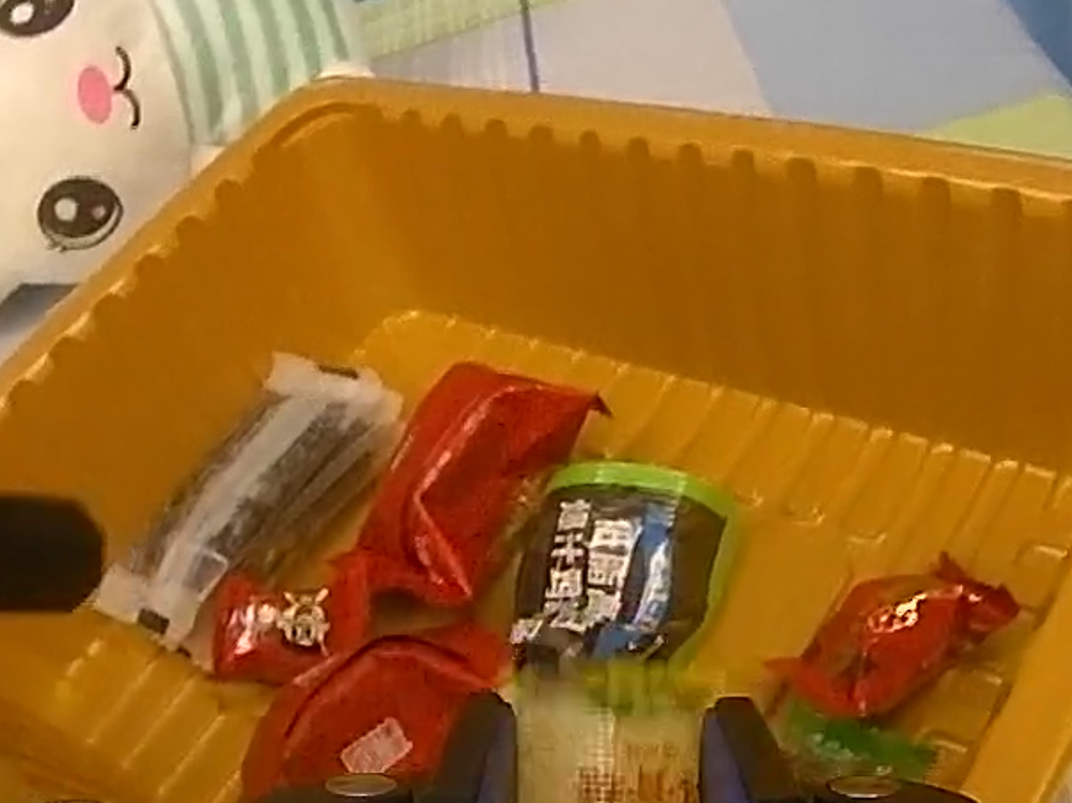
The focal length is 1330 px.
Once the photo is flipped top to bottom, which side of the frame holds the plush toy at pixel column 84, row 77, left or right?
left

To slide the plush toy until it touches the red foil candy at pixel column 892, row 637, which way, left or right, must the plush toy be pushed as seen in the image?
right

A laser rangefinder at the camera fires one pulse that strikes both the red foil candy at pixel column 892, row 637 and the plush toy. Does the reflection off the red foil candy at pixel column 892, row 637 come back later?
no

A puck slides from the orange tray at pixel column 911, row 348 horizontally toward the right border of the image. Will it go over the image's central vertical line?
no

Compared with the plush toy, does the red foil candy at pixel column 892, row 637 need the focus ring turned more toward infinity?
no

